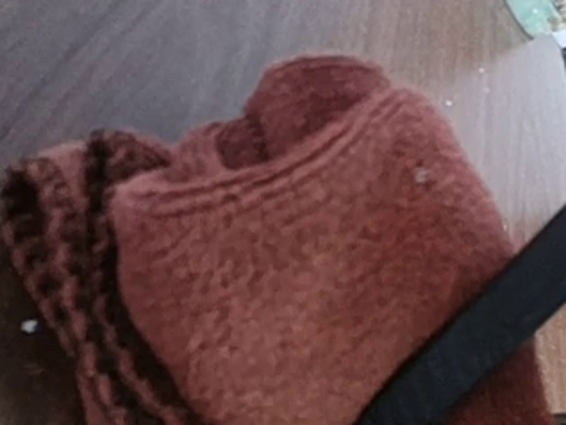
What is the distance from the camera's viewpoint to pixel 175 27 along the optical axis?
0.133 meters

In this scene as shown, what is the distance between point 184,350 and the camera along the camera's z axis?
79 mm

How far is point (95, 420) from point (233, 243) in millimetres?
37

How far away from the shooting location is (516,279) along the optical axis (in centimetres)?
8.1

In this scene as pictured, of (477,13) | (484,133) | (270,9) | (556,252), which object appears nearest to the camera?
(556,252)

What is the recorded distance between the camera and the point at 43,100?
0.102 m

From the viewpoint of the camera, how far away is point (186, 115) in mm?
127

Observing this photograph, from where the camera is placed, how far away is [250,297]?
0.080m

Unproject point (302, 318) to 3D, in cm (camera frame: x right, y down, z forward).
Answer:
(0.3, 1.4, 8.1)

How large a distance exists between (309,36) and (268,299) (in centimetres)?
11.3

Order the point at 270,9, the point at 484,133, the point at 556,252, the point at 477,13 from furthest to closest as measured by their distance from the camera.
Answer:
the point at 477,13 > the point at 484,133 > the point at 270,9 > the point at 556,252

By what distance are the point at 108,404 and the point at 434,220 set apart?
5.6 centimetres

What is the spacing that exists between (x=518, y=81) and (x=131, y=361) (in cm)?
31.3

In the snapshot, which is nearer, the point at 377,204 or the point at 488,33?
the point at 377,204

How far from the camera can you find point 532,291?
80 millimetres

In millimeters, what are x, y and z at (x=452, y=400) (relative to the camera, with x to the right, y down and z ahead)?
(25, 28, 83)

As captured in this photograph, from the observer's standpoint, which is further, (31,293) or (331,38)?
(331,38)

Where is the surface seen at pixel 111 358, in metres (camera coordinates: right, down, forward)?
(-0.026, 0.021, 0.086)

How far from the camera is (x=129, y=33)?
4.80 inches

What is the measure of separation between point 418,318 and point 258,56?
3.59 inches

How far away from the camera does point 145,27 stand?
126 millimetres
